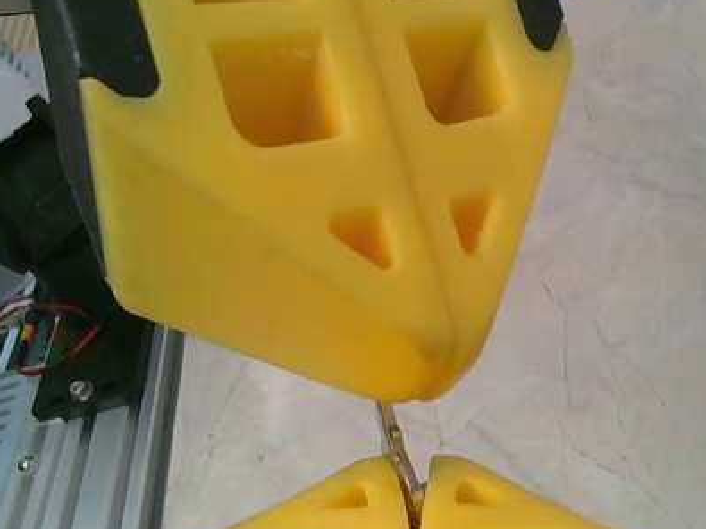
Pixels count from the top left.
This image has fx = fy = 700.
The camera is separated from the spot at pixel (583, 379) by 35.6 centimeters.
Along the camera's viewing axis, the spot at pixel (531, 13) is 7.6 centimeters out.
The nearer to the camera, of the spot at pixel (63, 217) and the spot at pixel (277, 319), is the spot at pixel (277, 319).
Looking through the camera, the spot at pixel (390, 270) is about 6.4 centimeters away.
